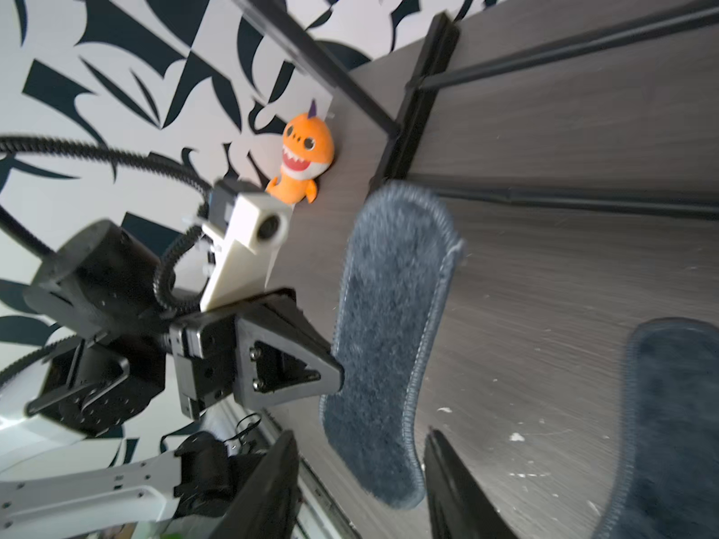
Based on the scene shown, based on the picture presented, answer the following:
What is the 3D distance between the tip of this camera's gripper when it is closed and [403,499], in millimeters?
110

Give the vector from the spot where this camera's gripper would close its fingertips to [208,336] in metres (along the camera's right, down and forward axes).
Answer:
(-0.095, -0.013, 0.093)

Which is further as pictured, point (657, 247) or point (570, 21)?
point (570, 21)

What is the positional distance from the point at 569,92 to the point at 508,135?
0.225ft

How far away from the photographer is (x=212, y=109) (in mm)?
654

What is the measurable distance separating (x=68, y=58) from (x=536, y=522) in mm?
855

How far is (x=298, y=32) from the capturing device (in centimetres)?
34.9

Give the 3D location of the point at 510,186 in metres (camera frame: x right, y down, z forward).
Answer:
(0.175, -0.090, 0.346)

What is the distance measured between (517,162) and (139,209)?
0.667 metres

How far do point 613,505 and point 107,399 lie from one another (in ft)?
1.288

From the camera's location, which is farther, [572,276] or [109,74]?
[109,74]

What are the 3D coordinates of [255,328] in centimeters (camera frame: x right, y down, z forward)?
(-6.7, 3.6, 19.6)

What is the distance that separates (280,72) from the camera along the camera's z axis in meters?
0.729

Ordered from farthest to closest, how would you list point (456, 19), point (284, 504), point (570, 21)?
point (456, 19) > point (570, 21) > point (284, 504)

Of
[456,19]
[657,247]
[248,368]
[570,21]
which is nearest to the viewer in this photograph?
[248,368]

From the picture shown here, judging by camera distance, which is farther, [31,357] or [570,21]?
[570,21]

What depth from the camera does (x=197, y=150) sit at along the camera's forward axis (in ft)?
2.127

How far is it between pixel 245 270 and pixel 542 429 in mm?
278

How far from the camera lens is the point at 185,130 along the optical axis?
0.630 m

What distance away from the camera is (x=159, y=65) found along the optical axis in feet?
1.921

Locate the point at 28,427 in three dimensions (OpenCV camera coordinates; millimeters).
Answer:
(-260, 117, 242)

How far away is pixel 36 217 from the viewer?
517 mm

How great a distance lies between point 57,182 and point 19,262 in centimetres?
13.9

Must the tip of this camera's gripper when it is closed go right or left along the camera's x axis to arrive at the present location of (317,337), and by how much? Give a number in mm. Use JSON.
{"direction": "left", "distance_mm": 31}

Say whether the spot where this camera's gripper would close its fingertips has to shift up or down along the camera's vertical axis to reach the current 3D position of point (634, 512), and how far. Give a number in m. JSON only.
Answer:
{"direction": "down", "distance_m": 0.107}

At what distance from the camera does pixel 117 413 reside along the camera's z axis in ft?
0.832

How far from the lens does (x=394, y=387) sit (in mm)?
162
